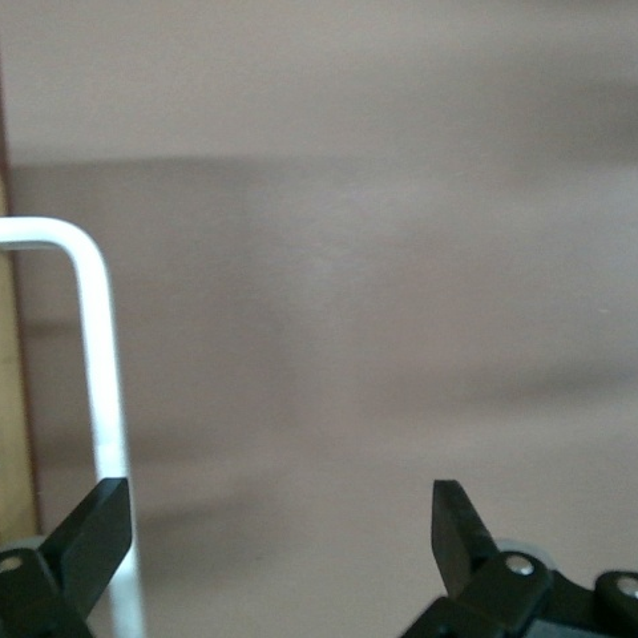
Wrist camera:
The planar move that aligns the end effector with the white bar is 0.078 m to the left and 0.090 m up.
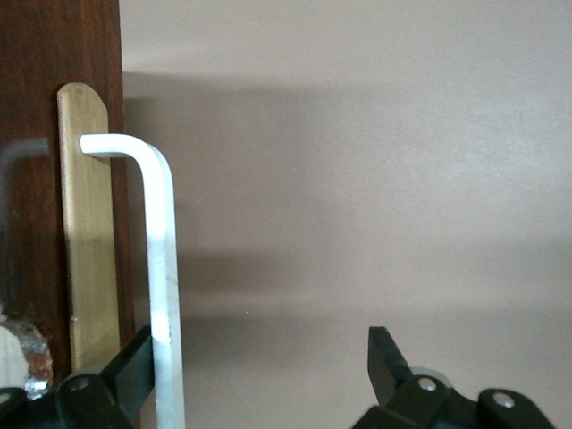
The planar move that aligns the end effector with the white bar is 0.064 m to the left and 0.093 m up.
